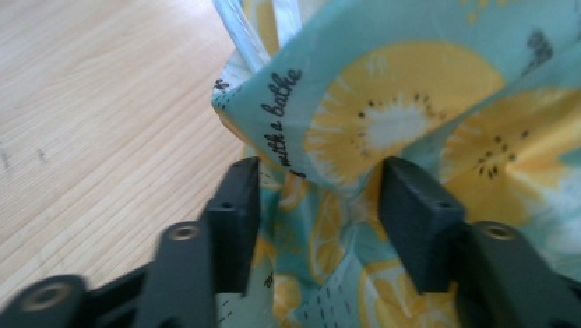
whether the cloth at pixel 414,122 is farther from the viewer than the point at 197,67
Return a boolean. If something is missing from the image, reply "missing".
False

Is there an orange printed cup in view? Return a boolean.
False

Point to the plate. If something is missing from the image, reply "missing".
missing

